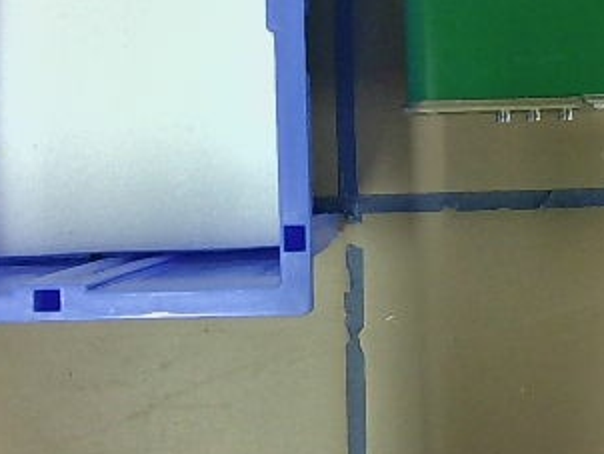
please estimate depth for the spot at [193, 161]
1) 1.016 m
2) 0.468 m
2)
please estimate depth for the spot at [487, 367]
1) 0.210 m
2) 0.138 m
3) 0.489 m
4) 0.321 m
3)
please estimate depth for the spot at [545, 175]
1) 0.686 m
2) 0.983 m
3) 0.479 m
3)
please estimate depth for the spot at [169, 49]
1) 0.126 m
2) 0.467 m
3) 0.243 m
2)
